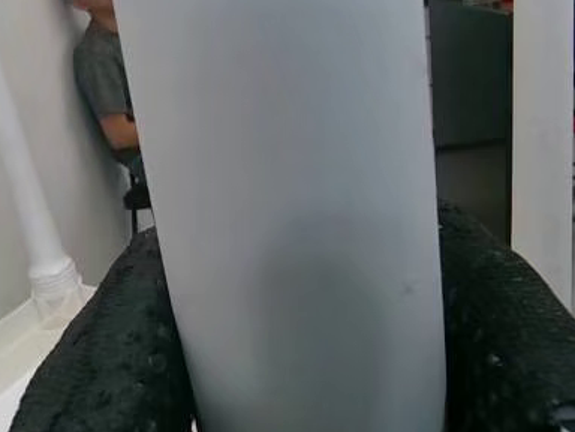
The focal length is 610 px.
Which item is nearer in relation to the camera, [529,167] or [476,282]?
[476,282]

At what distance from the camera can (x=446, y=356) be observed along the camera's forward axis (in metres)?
0.071

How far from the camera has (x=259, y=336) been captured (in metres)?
0.063

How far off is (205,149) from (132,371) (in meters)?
0.024

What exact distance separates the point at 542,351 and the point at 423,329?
0.039ft

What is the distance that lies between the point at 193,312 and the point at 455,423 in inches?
1.25

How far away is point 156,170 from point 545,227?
0.413 meters

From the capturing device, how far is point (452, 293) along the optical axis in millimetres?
72

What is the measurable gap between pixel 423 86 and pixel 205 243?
2.8cm

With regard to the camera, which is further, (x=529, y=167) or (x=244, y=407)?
(x=529, y=167)

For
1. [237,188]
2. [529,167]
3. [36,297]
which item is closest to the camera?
[237,188]

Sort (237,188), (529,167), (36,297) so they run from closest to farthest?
1. (237,188)
2. (529,167)
3. (36,297)

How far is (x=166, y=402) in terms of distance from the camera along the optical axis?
0.063 meters

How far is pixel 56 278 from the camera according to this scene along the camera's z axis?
58.2cm

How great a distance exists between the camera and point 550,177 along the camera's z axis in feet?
1.369

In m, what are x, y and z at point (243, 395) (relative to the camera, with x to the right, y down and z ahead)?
(-0.005, 0.019, 0.066)

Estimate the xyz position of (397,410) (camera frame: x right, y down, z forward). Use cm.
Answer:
(1.2, 2.0, 6.6)

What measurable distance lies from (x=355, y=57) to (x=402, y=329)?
2.8 cm

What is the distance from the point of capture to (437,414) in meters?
0.069

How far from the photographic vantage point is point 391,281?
63mm

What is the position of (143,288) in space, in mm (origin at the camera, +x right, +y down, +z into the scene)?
(-17, 9, 72)

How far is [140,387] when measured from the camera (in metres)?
0.061
